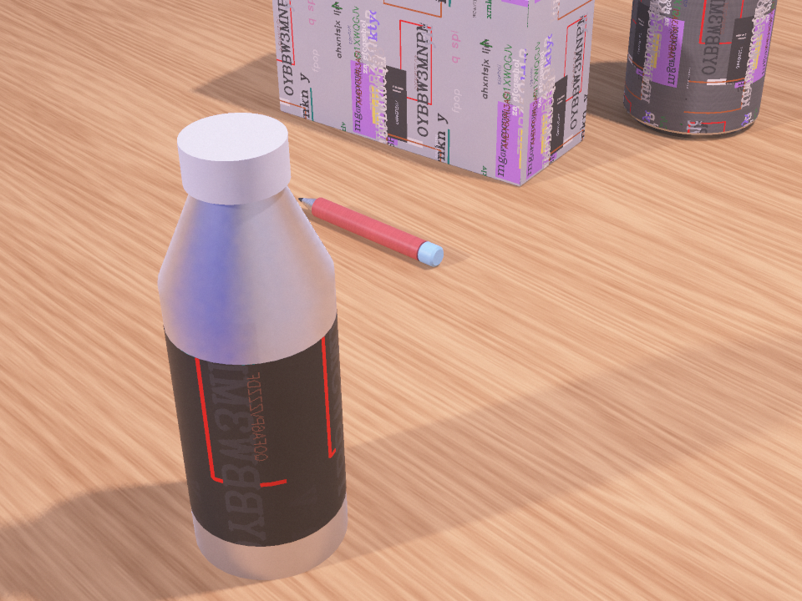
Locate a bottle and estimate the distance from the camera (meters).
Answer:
[254,355], 0.337 meters

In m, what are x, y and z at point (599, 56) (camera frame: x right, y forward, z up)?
(0.122, 0.743, 0.151)

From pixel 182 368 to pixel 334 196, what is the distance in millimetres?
261

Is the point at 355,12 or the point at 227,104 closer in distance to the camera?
the point at 355,12

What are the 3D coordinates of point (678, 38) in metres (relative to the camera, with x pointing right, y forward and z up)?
(0.142, 0.616, 0.134)

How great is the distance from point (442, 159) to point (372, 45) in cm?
6.9

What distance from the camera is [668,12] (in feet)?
2.01

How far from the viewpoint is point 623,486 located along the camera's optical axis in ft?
1.38

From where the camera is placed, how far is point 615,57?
29.20 inches

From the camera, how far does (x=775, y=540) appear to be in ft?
1.30

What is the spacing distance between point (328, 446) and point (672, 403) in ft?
0.50

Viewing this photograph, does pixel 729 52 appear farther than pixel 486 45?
Yes

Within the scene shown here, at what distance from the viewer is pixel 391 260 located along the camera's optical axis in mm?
548

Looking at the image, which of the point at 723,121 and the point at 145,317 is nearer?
the point at 145,317

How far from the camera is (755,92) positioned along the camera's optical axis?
64.0 centimetres

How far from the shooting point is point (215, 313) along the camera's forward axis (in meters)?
0.33

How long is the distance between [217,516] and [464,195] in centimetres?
26.7

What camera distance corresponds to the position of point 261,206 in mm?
327
